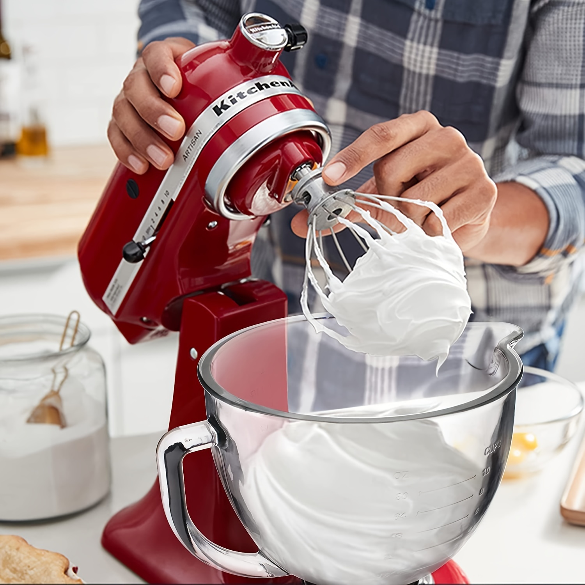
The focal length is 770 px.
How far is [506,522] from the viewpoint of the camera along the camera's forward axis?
72 centimetres

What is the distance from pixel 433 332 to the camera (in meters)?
0.48

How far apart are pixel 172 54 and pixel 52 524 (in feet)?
1.44

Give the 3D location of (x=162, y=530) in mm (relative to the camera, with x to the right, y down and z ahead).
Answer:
(-114, 208, 667)

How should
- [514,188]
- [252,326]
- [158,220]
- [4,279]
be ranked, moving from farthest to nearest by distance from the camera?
[4,279]
[514,188]
[158,220]
[252,326]

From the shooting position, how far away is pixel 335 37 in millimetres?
1027

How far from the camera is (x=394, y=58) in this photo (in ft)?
3.30

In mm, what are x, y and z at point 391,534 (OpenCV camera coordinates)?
(58, 142, 449)

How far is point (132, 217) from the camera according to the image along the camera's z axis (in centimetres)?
66

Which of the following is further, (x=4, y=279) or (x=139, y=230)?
(x=4, y=279)

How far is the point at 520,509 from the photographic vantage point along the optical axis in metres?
0.74

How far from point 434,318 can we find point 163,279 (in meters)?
0.27

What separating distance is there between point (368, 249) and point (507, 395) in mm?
126

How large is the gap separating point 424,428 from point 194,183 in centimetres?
28

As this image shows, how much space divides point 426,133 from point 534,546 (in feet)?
1.23

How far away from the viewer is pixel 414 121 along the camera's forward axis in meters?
0.62

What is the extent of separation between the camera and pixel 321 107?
1.07m

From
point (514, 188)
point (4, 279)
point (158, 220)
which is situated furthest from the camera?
point (4, 279)

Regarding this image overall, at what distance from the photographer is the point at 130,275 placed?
0.67m

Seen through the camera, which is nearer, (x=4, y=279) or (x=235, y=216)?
(x=235, y=216)

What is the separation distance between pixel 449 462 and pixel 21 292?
131 centimetres

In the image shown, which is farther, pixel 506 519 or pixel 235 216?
pixel 506 519

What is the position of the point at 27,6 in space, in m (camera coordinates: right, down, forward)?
(-0.74, -0.80, 2.14)
